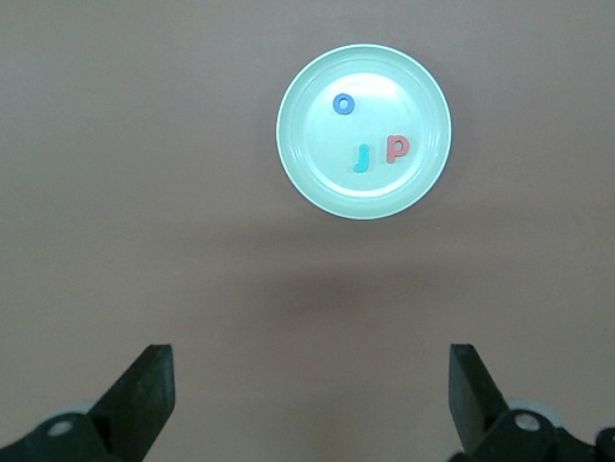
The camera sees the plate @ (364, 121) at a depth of 0.547 metres.
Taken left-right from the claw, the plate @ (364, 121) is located 0.035 metres to the right.
